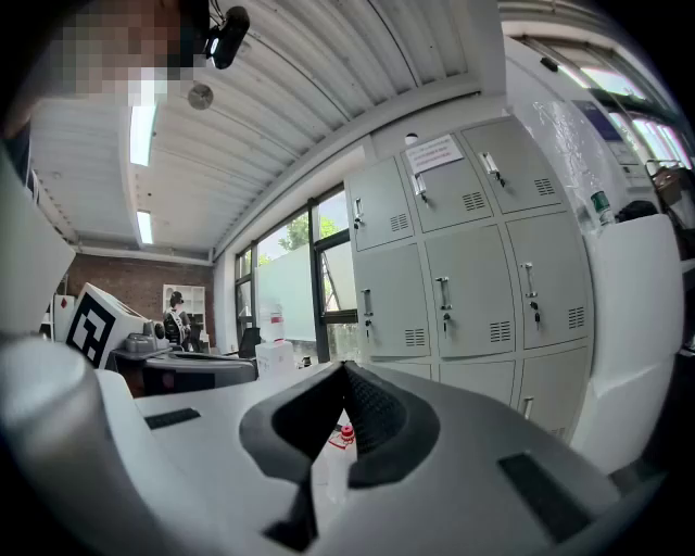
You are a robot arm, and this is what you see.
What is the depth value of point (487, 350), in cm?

about 41.0 centimetres

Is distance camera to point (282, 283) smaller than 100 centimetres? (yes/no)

no

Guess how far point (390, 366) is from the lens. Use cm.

about 58.5 centimetres

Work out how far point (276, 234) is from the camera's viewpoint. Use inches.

about 98.6 inches

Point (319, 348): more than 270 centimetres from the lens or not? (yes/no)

no

